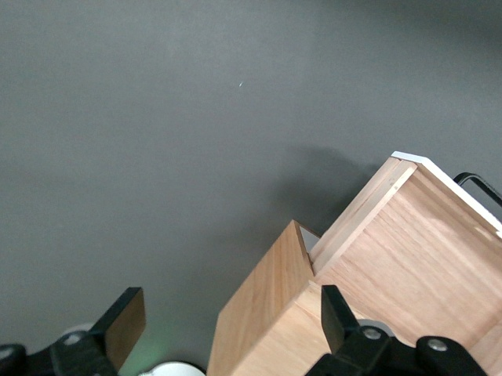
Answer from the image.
- How far would my fingertips travel in a straight line to get to the handle at (464, 176)?
- 0.375 meters
